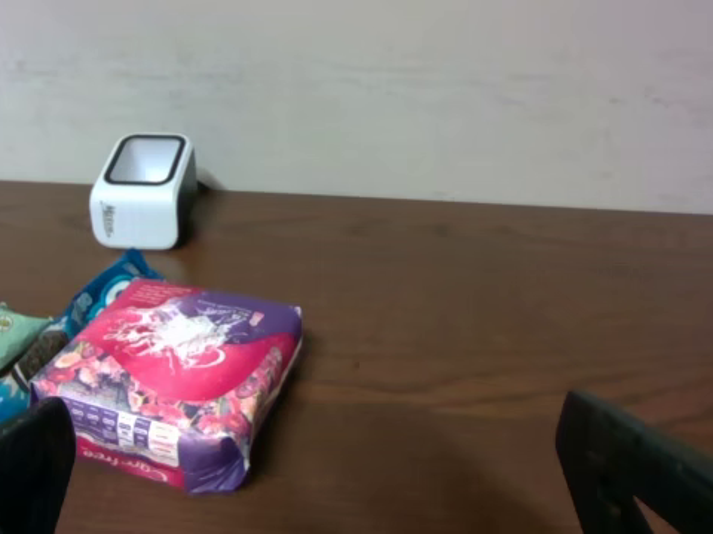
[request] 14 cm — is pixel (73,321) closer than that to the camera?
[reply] no
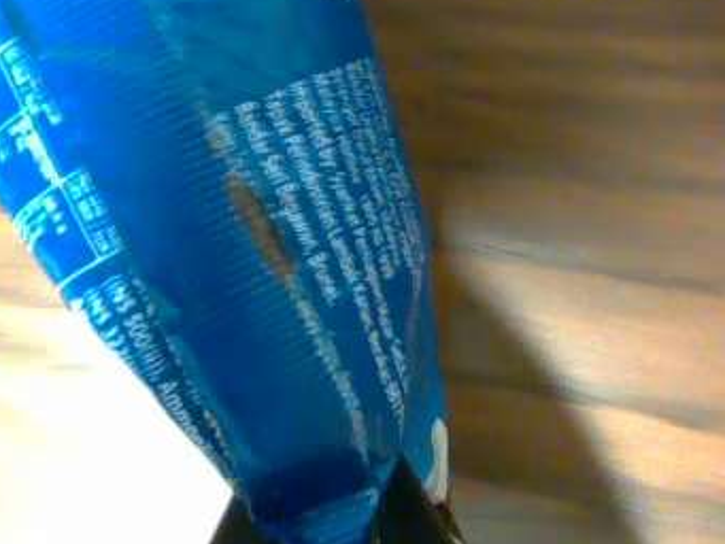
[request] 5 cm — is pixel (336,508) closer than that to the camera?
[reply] no
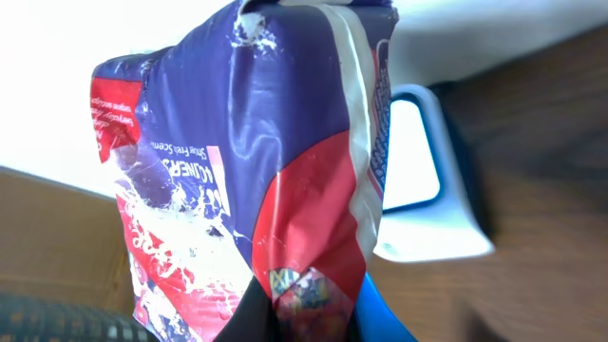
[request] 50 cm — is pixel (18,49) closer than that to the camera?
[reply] yes
